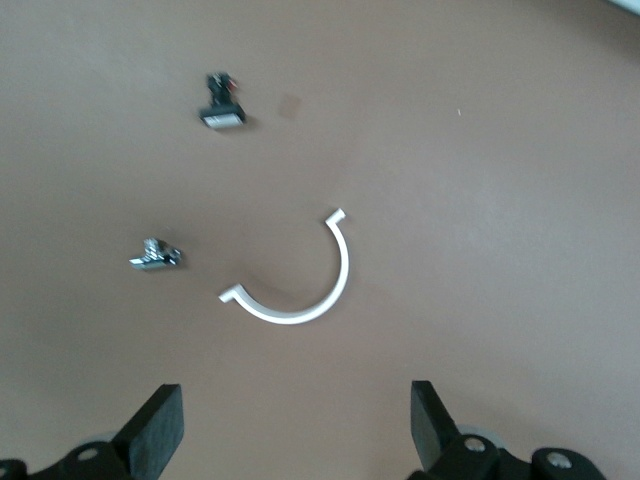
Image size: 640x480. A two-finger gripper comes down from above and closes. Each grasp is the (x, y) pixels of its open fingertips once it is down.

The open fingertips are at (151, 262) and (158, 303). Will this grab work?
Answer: No

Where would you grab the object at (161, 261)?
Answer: [[152, 231], [160, 272]]

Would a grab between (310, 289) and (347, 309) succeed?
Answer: Yes

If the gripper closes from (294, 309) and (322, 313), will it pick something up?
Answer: No

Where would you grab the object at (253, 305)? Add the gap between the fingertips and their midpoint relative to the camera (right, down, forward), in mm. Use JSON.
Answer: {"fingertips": [[313, 297], [328, 318]], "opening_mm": 35, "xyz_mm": [-3, 85, 518]}

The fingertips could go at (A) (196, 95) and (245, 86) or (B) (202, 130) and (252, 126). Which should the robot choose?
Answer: A

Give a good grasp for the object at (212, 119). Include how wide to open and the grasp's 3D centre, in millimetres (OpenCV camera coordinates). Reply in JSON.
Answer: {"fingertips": [[224, 134], [225, 67]], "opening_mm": 82, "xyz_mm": [-124, -180, 486]}

